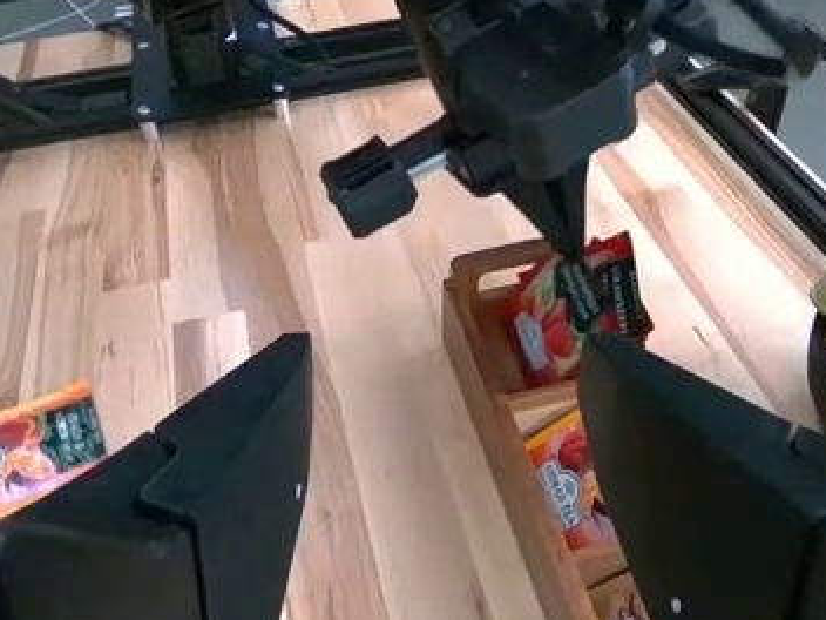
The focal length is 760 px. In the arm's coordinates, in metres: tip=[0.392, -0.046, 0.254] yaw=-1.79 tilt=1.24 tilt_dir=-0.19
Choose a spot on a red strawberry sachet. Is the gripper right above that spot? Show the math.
Red strawberry sachet: at (573, 299)
Going straight down, the gripper lands: below the image
Error right in the image ≈ 0.063 m
Error up in the image ≈ 0.190 m
Image right, in the arm's axes = (cos(yaw), sin(yaw)) = (cos(-1.79), sin(-1.79)) = (-0.217, -0.976)
Image up, in the arm's axes = (-sin(yaw), cos(yaw)) = (0.976, -0.217)
Move = error right · image right + error up · image up = 0.063 · (-0.217, -0.976) + 0.190 · (0.976, -0.217) = (0.172, -0.103) m
New position = tip + move = (0.392, -0.046) + (0.172, -0.103) = (0.564, -0.149) m
Distance to move = √(0.172² + (-0.103)²) = 0.200 m
Lined up (within 0.02 m)? 0.200 ≥ 0.02, so no
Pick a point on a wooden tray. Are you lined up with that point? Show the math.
Wooden tray: at (510, 409)
Going straight down, the gripper lands: below the image
Error right in the image ≈ 0.028 m
Error up in the image ≈ 0.147 m
Image right, in the arm's axes = (cos(yaw), sin(yaw)) = (cos(-1.79), sin(-1.79)) = (-0.217, -0.976)
Image up, in the arm's axes = (-sin(yaw), cos(yaw)) = (0.976, -0.217)
Move = error right · image right + error up · image up = 0.028 · (-0.217, -0.976) + 0.147 · (0.976, -0.217) = (0.137, -0.059) m
New position = tip + move = (0.392, -0.046) + (0.137, -0.059) = (0.529, -0.105) m
Distance to move = √(0.137² + (-0.059)²) = 0.149 m
Lined up (within 0.02 m)? 0.149 ≥ 0.02, so no
